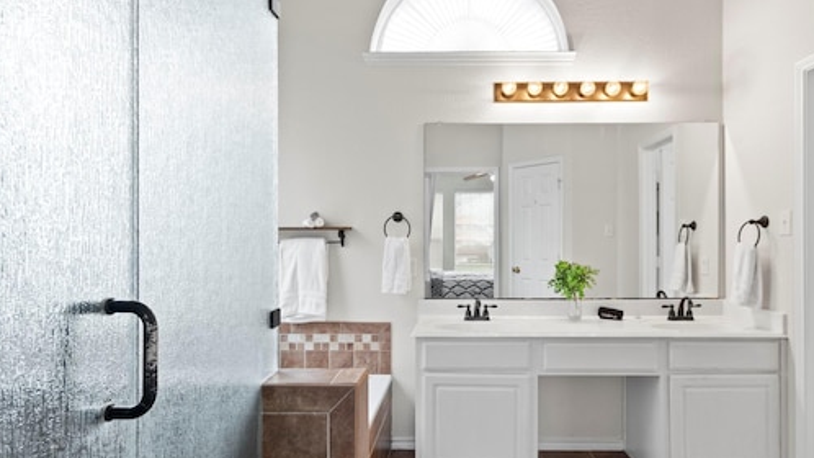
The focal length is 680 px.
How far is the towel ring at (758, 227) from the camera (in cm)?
327.5
